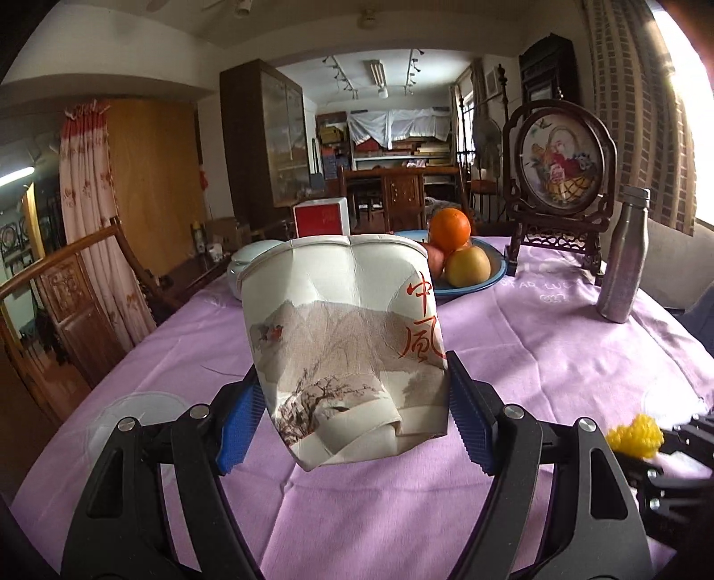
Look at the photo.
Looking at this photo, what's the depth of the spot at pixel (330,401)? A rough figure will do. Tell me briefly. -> The spot at pixel (330,401) is at a depth of 9 cm.
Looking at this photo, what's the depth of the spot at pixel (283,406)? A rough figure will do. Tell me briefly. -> The spot at pixel (283,406) is at a depth of 9 cm.
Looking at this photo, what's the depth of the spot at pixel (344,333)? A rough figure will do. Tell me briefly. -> The spot at pixel (344,333) is at a depth of 10 cm.
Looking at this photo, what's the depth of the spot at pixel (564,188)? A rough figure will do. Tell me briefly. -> The spot at pixel (564,188) is at a depth of 39 cm.
